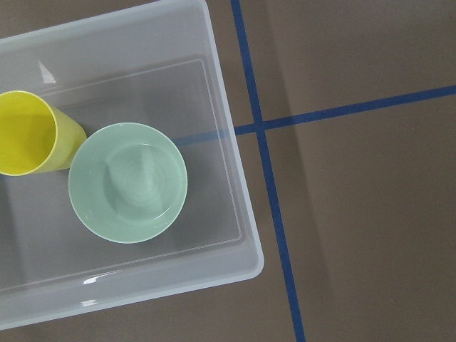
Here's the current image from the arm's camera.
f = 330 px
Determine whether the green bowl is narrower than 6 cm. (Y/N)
N.
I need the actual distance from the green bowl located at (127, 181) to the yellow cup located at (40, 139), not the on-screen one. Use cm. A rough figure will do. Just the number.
10
